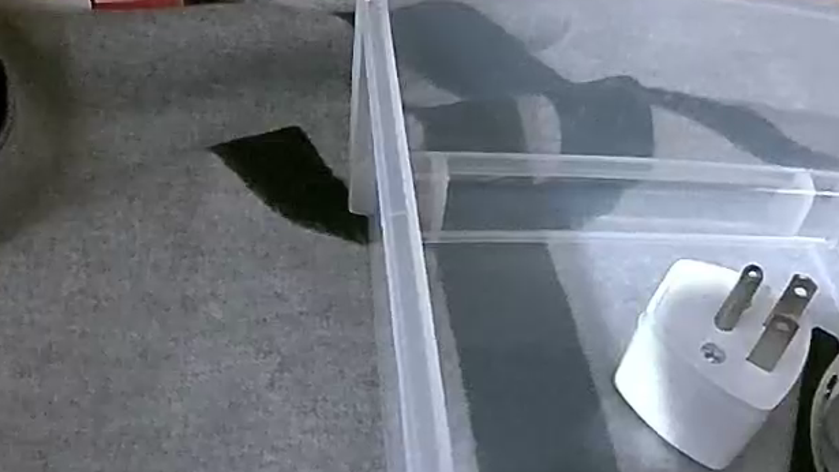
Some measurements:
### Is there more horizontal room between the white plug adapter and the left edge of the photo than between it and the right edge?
yes

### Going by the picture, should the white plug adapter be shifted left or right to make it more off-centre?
right

